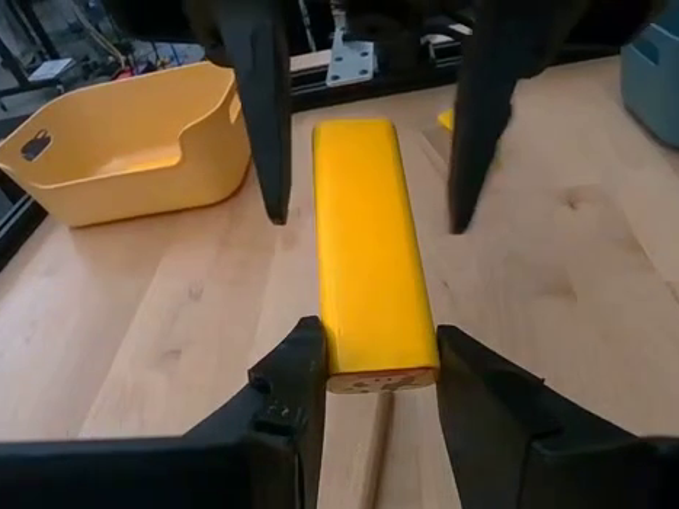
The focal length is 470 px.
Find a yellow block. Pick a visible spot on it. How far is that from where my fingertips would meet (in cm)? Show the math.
Where the fingertips would meet: at (392, 348), depth ≈ 11.0 cm
Yellow block: at (371, 247), depth ≈ 11.2 cm
Ahead = object depth - fingertip depth = 11.2 - 11.0 = 0.2 cm
Right of the fingertips ≈ -0.5 cm
Down from the fingertips ≈ -2.3 cm
Straight-line distance = √(ahead² + right² + down²) = √(0.2² + (-0.5)² + (-2.3)²) = 2.4 cm
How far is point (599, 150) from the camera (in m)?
0.353
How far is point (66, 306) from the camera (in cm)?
35.2
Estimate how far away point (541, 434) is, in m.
0.061
